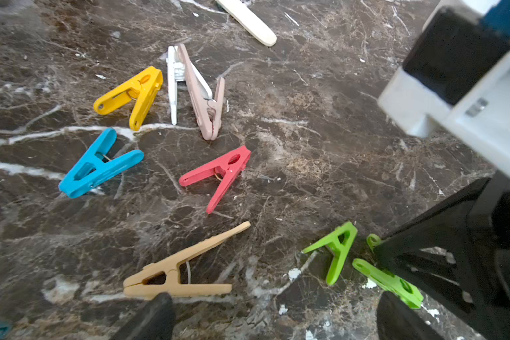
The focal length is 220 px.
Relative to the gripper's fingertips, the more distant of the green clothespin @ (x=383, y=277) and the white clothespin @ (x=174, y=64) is the white clothespin.
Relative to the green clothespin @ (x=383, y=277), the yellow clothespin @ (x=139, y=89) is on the left in the image.
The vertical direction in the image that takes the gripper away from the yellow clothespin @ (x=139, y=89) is down.
